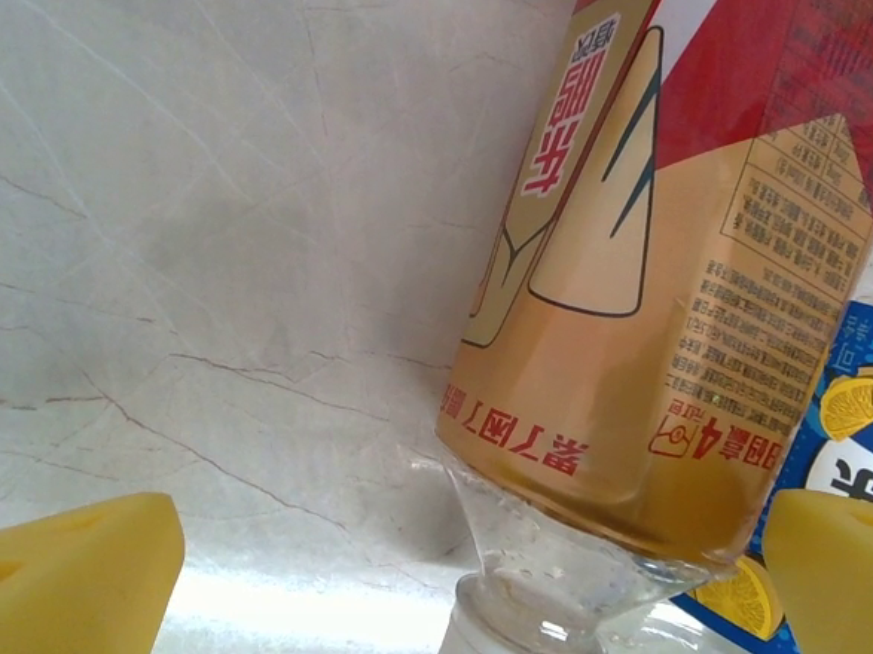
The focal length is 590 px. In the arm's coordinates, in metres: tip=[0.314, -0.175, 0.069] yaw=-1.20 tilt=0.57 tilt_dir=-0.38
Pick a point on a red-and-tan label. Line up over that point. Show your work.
Red-and-tan label: at (669, 241)
Going straight down, the gripper lands at: (386, 441)
Gap right in the picture ≈ 0.030 m
Gap up in the picture ≈ 0.044 m
Picture right, in the arm's axes = (cos(yaw), sin(yaw)) = (cos(-1.20), sin(-1.20)) = (0.362, -0.932)
Picture up, in the arm's axes = (-sin(yaw), cos(yaw)) = (0.932, 0.362)
Move = gap right × picture right + gap up × picture up = 0.030 × (0.362, -0.932) + 0.044 × (0.932, 0.362) = (0.052, -0.012) m
New position = tip + move = (0.314, -0.175) + (0.052, -0.012) = (0.366, -0.187) m
Length of the move = √(0.052² + (-0.012)²) = 0.053 m
Lined up to begin with (within 0.02 m)? 0.053 ≥ 0.02, so no
